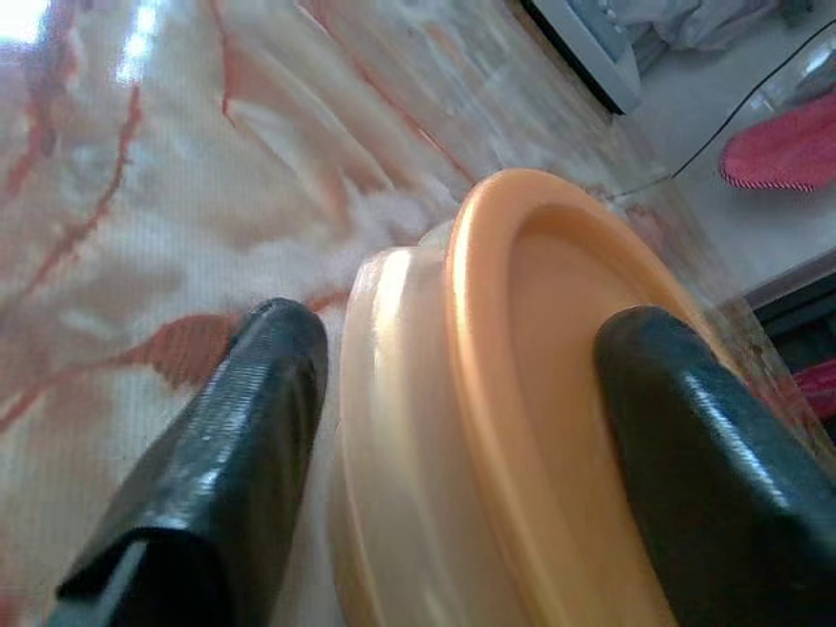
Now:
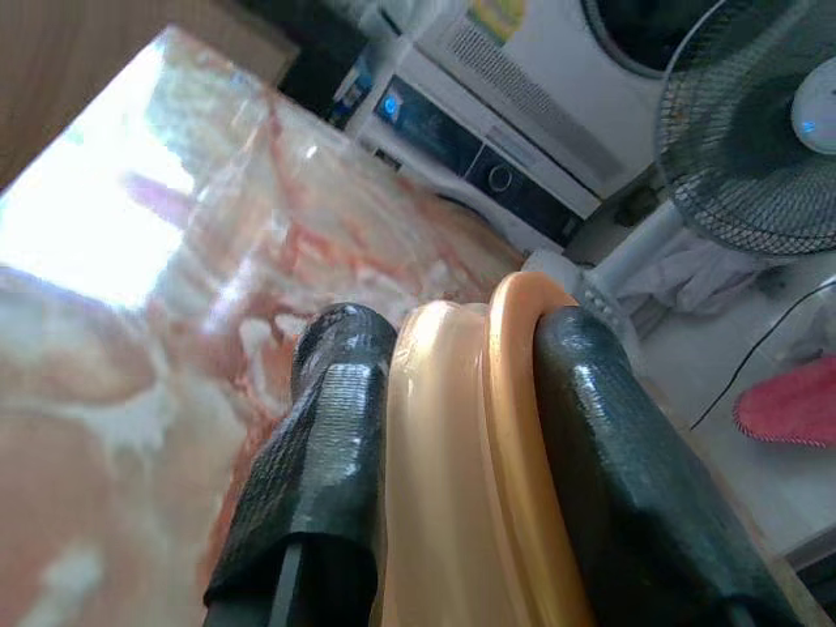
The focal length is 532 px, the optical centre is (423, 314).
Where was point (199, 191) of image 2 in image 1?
out of view
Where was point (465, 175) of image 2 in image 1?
out of view
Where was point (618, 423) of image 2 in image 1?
on the gripper
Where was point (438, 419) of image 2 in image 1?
moved
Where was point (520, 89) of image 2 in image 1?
out of view
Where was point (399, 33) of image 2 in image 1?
out of view
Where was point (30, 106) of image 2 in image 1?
out of view
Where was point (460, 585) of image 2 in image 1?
moved
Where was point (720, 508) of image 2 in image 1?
on the gripper
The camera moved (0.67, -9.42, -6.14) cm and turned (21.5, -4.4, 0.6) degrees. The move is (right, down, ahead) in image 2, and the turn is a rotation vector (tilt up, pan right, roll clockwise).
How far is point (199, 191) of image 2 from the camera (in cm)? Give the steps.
Match in image 1: out of view, so can't triangulate
Depth ~ 37.0 cm
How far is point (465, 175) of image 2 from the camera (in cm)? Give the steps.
Match in image 1: out of view, so can't triangulate
Depth ~ 95.0 cm
